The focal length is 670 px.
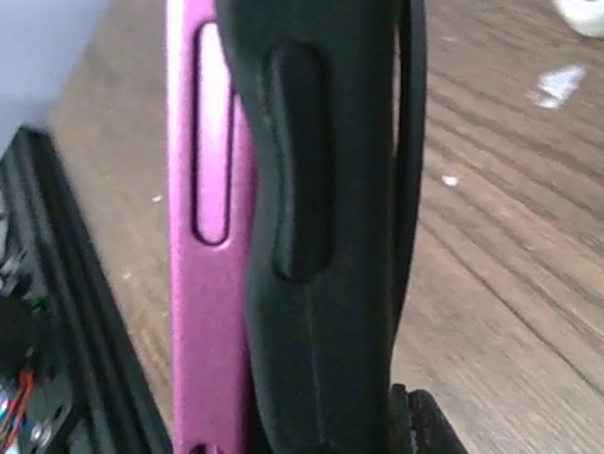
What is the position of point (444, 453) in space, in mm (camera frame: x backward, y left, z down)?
(-72, -15, 24)

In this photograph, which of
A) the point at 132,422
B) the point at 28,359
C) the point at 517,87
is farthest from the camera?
the point at 28,359

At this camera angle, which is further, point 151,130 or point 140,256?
point 151,130

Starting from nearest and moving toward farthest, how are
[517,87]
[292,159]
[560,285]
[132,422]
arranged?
[292,159] < [560,285] < [517,87] < [132,422]

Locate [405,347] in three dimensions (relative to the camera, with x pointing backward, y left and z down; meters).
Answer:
(-0.267, -0.042, 0.048)

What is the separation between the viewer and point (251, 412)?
6.3 centimetres

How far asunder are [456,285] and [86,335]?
0.965 ft

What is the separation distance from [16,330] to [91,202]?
111 mm

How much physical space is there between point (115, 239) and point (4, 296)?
0.09 meters

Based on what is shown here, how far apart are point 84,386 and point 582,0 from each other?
14.68 inches

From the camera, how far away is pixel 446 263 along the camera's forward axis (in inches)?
10.39

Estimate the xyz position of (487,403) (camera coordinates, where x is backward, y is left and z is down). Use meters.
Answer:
(-0.233, -0.065, 0.062)

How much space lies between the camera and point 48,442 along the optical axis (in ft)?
1.46

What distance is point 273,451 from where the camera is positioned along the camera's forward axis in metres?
0.07

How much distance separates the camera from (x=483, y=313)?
24.4cm

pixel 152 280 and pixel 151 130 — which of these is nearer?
pixel 152 280

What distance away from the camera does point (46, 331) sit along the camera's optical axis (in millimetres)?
492

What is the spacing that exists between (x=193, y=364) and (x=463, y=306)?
0.675ft

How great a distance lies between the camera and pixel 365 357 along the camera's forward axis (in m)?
0.06

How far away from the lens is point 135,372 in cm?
41.4

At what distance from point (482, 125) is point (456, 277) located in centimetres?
6.4

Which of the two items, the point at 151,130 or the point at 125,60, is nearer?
the point at 151,130

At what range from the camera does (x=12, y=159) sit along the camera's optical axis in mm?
708
